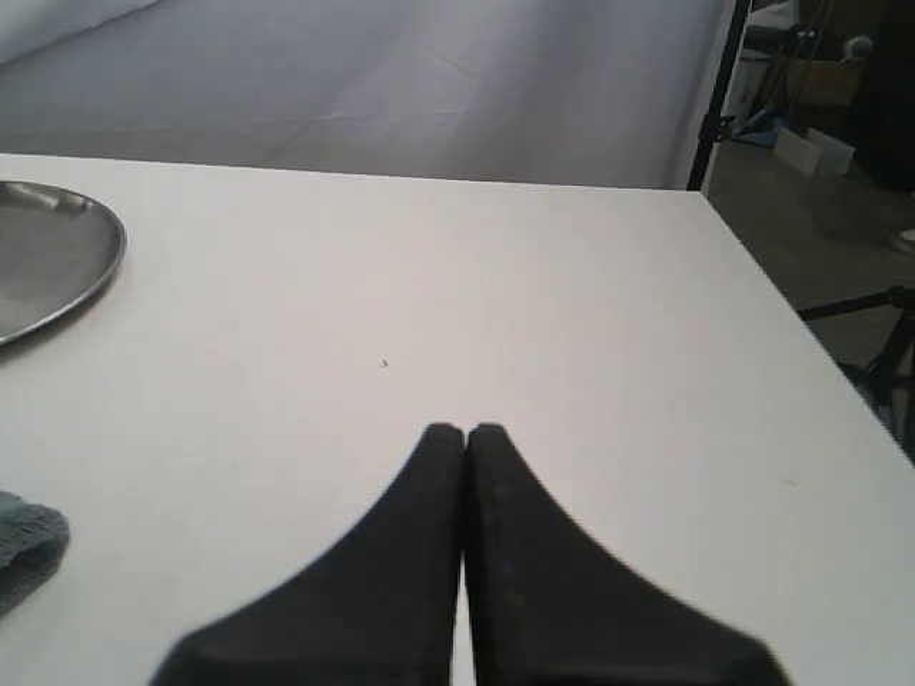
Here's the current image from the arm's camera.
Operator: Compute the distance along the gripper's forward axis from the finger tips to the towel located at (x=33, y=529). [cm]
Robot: 13.2 cm.
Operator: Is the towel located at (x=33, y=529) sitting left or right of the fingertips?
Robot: Left.
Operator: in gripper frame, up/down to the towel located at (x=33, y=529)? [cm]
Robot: 10.2 cm down.
